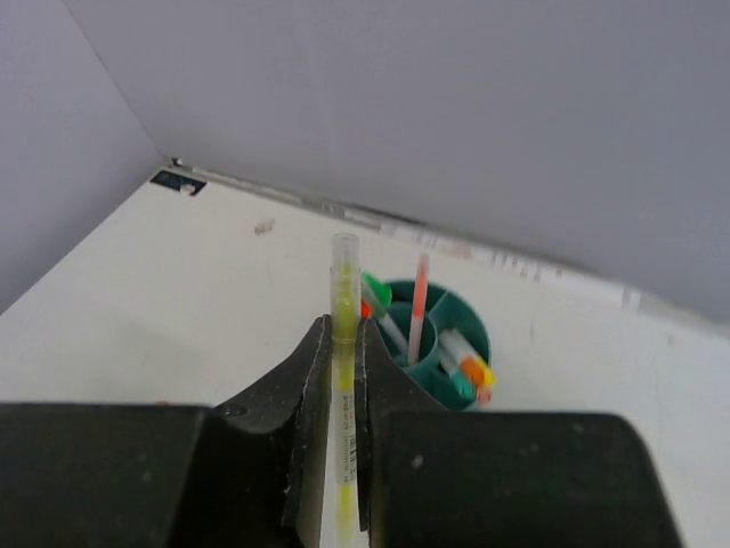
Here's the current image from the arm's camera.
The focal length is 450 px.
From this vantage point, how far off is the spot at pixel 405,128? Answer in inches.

20.0 inches

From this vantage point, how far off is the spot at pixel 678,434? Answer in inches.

15.5 inches

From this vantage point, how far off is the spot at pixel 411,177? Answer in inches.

22.3 inches

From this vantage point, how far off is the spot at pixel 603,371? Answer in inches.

17.2 inches

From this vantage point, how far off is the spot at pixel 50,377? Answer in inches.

21.2 inches

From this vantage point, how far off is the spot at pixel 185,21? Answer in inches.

21.1 inches

